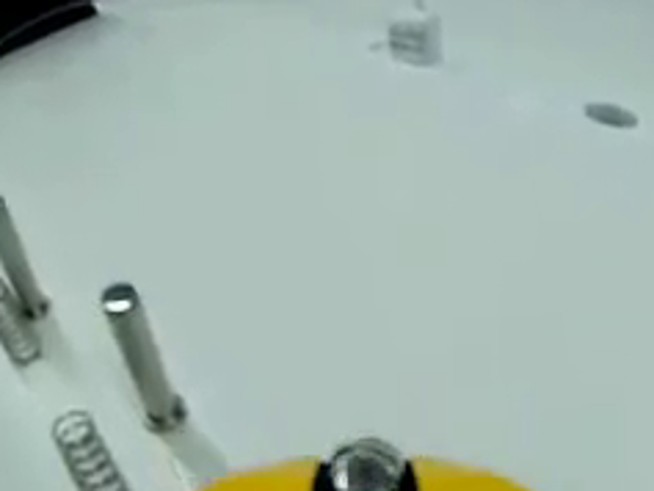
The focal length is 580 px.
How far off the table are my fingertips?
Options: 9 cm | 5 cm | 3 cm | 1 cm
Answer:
5 cm
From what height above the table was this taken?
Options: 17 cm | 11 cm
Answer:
17 cm
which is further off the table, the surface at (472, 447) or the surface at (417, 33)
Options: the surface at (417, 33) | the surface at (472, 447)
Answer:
the surface at (417, 33)
